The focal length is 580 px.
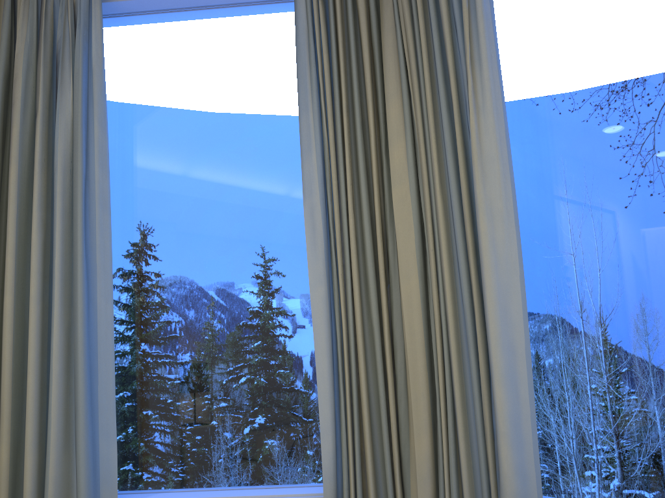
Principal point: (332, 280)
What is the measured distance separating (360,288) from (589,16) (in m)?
0.82

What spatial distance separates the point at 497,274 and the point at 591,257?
20 centimetres

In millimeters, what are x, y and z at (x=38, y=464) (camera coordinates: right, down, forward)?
(-754, 475, 1476)

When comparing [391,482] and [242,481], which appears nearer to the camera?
[391,482]

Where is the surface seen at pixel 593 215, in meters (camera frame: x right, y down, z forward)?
(0.57, -0.14, 1.25)

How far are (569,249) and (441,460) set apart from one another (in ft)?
1.87

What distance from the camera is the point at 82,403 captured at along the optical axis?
4.88 feet

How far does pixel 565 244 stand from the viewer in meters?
1.30

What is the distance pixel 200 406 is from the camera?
5.33 feet

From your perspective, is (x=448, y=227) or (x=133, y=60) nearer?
(x=448, y=227)

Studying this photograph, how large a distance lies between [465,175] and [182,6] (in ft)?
3.51

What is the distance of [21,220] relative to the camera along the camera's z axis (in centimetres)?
157

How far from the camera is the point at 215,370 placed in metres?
1.64

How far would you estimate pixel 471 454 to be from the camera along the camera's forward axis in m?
1.34

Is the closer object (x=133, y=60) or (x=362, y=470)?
(x=362, y=470)

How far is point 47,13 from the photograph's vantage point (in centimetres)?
166

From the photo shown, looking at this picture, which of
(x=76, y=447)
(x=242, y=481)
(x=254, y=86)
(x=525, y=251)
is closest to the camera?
(x=525, y=251)

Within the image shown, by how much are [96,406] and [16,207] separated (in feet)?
1.92

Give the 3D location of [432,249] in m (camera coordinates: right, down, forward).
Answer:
(0.25, -0.08, 1.43)

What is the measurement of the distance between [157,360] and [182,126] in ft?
2.30

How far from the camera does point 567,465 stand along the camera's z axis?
4.17 ft

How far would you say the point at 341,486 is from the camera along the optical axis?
1.49 metres

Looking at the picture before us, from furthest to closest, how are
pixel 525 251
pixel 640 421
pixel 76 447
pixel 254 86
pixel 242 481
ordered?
pixel 254 86 → pixel 242 481 → pixel 76 447 → pixel 525 251 → pixel 640 421
